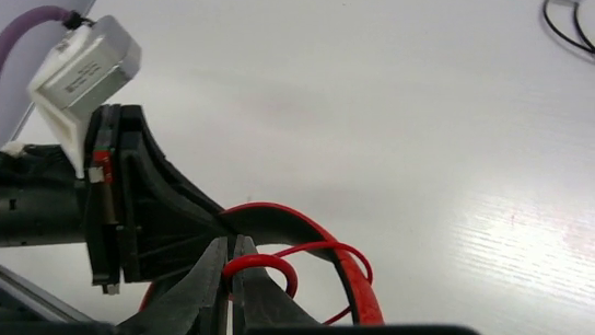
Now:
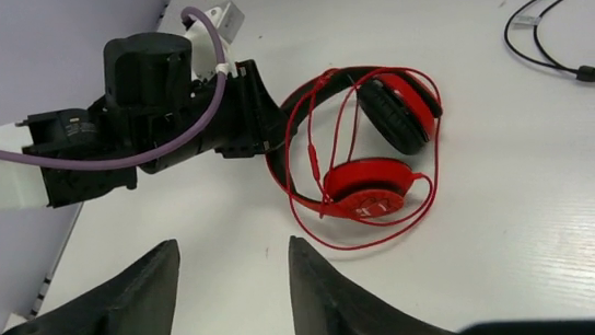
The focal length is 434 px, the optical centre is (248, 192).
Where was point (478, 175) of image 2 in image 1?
[493, 152]
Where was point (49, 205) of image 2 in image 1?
moved
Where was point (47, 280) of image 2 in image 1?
out of view
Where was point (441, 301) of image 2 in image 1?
[436, 277]
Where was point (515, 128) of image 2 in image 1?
[539, 109]
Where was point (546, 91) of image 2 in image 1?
[577, 75]
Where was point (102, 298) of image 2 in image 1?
on the gripper
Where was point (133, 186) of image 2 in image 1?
moved
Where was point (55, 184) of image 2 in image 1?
moved
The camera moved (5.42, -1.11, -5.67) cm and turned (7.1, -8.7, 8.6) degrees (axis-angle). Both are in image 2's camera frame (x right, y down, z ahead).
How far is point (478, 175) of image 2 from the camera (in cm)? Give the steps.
Match in image 1: (493, 152)
Lens distortion: small
Without the rotation = (493, 152) rotated by (-7.1, 8.7, -8.6) degrees = (580, 160)
Parallax in x = 580 - 478 = 102 px
Pixels from centre = 580 - 248 = 332 px
Depth = (focal length * move right - pixels from centre * move ahead) / parallax = (434 * 5.42 - 332 * (-5.67)) / 102 = (2352.28 - (-1882.44)) / 102 = 4234.72 / 102 = 41.5 cm
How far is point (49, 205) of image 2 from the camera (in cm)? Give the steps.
Match in image 1: it moved, so can't triangulate
Depth by eye ~ 35.8 cm
